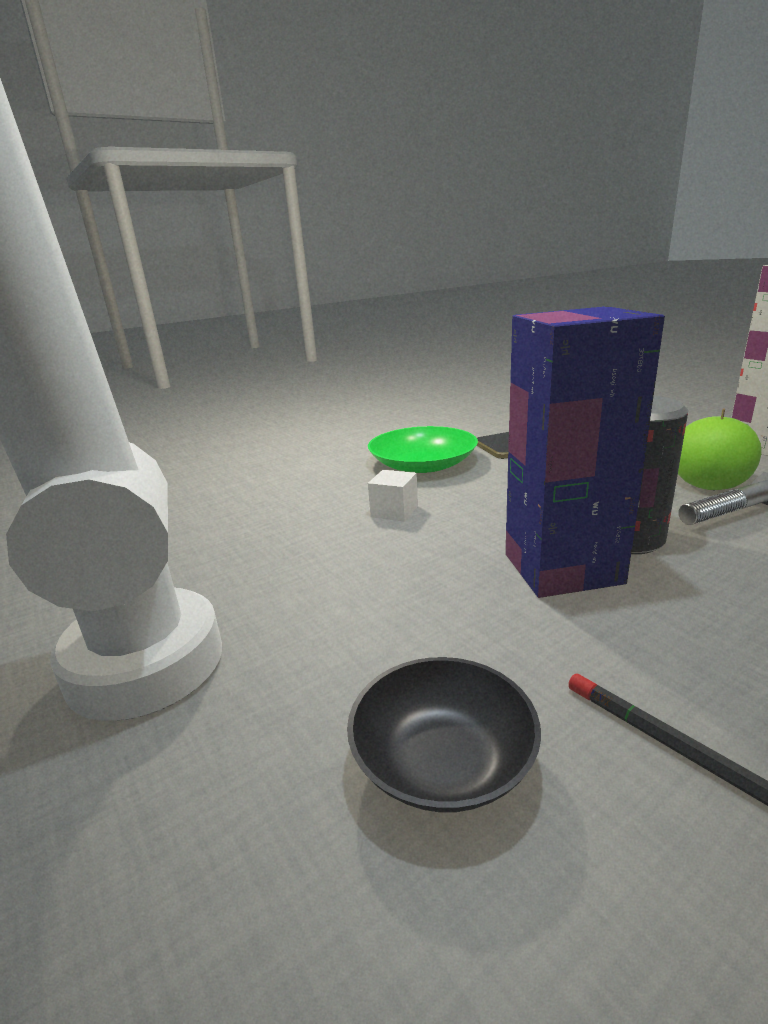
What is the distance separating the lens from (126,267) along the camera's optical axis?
2499mm

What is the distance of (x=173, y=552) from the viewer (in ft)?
1.729

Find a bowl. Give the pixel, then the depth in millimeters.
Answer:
[444,733], 304 millimeters

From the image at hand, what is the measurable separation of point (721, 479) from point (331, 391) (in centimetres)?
74.0

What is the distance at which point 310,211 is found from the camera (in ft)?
9.477

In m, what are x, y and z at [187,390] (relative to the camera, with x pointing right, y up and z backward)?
(-0.429, 0.265, -1.206)

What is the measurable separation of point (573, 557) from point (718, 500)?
18.8cm

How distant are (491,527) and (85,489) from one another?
0.357 m

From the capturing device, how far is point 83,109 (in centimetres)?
131.3

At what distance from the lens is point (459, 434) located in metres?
0.718

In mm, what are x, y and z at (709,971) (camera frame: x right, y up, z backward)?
(119, -168, -202)

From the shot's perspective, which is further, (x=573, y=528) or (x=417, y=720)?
(x=573, y=528)

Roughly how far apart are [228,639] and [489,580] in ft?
0.678

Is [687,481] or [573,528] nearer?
[573,528]

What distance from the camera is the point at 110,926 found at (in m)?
0.230

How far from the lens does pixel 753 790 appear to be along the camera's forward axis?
258mm

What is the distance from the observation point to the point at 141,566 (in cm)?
30.6

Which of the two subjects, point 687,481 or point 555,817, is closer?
point 555,817
